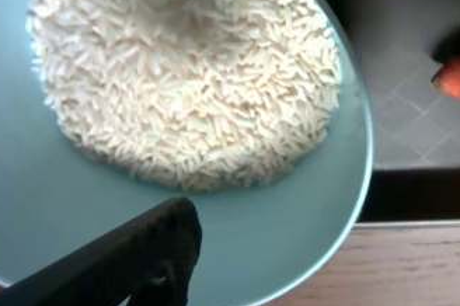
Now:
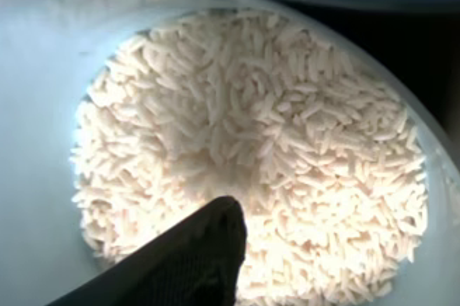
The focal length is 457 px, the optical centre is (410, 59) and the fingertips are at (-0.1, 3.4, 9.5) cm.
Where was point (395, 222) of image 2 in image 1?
[315, 75]
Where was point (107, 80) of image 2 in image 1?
out of view
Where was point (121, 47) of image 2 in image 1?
out of view
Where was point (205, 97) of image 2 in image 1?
out of view
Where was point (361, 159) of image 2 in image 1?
[270, 21]
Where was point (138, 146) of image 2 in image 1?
[81, 42]
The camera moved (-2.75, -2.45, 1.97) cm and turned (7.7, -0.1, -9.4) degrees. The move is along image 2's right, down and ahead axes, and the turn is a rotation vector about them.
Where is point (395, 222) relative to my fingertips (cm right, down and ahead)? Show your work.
Same point in image 1: (315, 75)
Lens distortion: small
Corrected for the turn = (315, 75) rotated by (-7.7, 0.1, 9.4) degrees = (308, 121)
Shift in y = 121 - 222 = -101 px
Pixels from centre = 121 - 59 = 62 px
Depth = (focal length * move down - pixels from centre * move ahead) / shift = (457 * (-2.45) - 62 * 1.97) / (-101) = (-1119.65 - 122.14) / (-101) = -1241.79 / (-101) = 12.3 cm
Right of the camera = (x - centre x) * depth / focal length = (395 - 410) * 12.3 / 457 = -0.4 cm
Down from the camera = (y - centre y) * depth / focal length = (222 - 59) * 12.3 / 457 = 4.4 cm
Offset = (right, down, depth) - fingertips = (-0.4, 4.4, 12.3) - (-0.1, 3.4, 9.5) = (-0.3, 1.0, 2.8) cm
Between the fingers? no
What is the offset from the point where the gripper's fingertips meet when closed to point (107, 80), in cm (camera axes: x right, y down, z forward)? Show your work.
Same point in image 1: out of view, so can't triangulate
Depth by eye: about 11.2 cm
Right of the camera = (x - centre x) * depth / focal length = (107 - 410) * 11.2 / 457 = -7.4 cm
Down from the camera = (y - centre y) * depth / focal length = (80 - 59) * 11.2 / 457 = 0.5 cm
Offset = (right, down, depth) - fingertips = (-7.4, 0.5, 11.2) - (-0.1, 3.4, 9.5) = (-7.3, -2.9, 1.7) cm
Between the fingers? no
